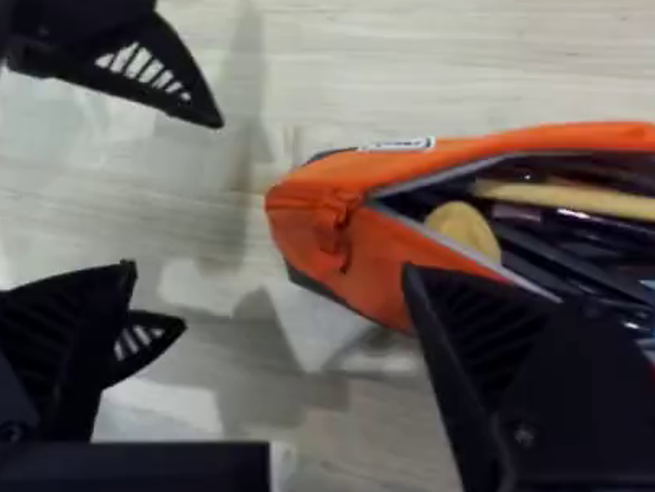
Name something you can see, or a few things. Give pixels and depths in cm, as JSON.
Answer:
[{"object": "orange bag", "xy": [385, 240], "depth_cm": 24.9}, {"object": "tan-yellow barrel", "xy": [612, 201], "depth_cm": 28.1}]

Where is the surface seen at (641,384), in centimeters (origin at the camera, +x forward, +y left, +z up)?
(12.5, -6.1, -2.7)

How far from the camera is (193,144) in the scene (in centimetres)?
36.8

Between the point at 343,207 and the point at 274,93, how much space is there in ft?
0.488

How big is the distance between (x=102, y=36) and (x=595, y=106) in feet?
0.836

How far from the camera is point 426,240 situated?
24.1cm

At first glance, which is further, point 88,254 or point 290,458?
point 88,254

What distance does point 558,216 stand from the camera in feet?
0.962

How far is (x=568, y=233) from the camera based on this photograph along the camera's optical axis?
0.296 metres

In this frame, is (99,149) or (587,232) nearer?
(587,232)

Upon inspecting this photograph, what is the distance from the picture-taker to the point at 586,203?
28.3 cm

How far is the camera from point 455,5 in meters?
0.355

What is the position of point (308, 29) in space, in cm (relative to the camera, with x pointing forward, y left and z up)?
(36.9, 1.3, 13.6)

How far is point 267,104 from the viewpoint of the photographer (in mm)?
365

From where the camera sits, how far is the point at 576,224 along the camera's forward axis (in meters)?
0.293

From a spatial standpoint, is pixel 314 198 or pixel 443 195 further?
pixel 443 195

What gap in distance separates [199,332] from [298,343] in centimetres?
6.0

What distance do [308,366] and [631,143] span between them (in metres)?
0.191
